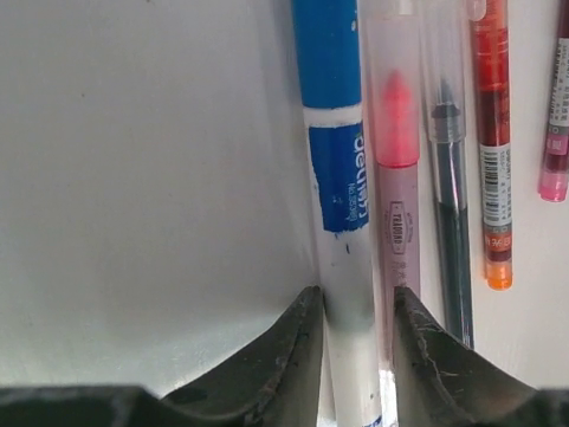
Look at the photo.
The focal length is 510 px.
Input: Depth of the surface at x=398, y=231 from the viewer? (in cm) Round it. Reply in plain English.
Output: Depth: 15 centimetres.
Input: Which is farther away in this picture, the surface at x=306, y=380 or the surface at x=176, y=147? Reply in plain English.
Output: My answer is the surface at x=176, y=147.
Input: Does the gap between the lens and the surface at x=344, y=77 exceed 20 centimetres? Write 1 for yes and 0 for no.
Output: 0
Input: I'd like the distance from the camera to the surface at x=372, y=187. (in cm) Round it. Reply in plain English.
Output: Roughly 15 centimetres from the viewpoint.
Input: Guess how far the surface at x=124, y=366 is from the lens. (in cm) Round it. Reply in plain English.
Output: 13 centimetres or so.
